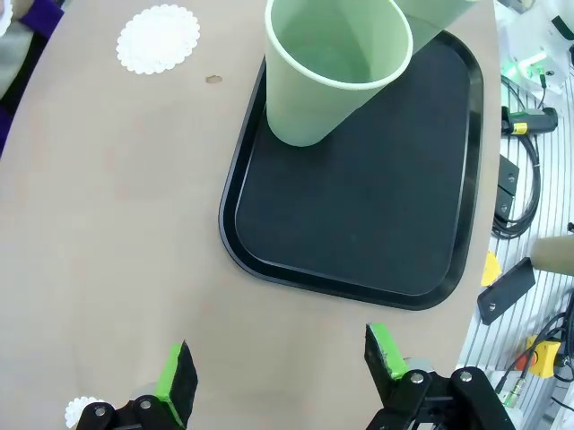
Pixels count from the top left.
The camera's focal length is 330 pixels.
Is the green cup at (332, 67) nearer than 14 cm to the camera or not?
no

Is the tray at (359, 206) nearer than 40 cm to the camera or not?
yes

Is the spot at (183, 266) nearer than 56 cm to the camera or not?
yes

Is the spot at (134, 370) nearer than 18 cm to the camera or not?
no

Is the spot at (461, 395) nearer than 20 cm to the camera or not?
yes

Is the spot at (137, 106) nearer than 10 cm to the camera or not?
no

